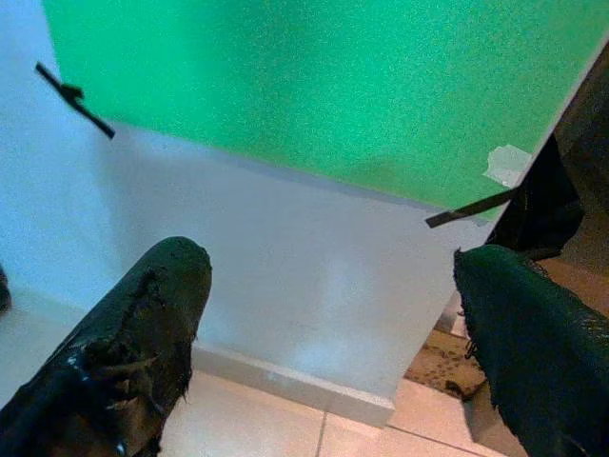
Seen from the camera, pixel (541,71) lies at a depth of 15.0 inches.
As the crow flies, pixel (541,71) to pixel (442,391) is 30.0 inches.
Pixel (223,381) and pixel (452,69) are 30.6 inches apart.
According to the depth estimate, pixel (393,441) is 32.6 inches from the camera.
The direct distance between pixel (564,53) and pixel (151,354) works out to 17.6 inches.
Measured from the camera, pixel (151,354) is 2.7 inches away.
